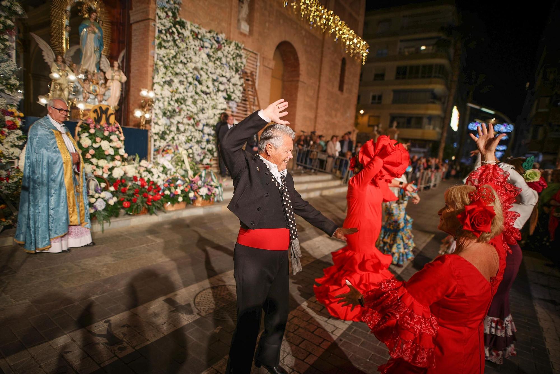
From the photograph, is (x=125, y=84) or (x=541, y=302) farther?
(x=125, y=84)

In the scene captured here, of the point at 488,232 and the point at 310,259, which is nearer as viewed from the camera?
the point at 488,232

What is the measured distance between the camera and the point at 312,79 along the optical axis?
17.5 meters

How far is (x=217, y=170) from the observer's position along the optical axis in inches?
487

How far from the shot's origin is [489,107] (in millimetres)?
45812

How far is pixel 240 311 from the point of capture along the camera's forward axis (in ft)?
7.95

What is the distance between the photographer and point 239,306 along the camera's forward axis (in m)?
2.43

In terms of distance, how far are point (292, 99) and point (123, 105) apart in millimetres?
8767

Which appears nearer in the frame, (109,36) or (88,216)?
(88,216)

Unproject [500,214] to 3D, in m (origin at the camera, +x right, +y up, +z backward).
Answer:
(1.40, -0.17, -1.92)

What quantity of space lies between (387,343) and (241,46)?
486 inches

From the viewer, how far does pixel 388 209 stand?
6.05m

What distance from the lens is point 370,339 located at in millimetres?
3504

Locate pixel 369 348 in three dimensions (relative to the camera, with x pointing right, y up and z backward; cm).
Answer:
(98, -177, -332)

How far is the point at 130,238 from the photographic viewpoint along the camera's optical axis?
5.82 metres

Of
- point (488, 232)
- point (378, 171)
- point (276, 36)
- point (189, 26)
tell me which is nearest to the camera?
point (488, 232)

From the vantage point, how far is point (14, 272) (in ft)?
13.6

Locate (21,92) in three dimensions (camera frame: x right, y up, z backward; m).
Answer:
(-5.36, 1.95, -6.26)

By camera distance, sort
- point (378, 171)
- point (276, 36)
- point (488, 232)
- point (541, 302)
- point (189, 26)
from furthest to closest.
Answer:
point (276, 36) > point (189, 26) > point (541, 302) > point (378, 171) > point (488, 232)

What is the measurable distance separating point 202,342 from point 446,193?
2722 millimetres

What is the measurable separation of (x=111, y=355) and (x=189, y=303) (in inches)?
43.6

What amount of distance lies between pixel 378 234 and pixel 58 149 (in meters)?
5.05

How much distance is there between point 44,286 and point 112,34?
32.0 feet
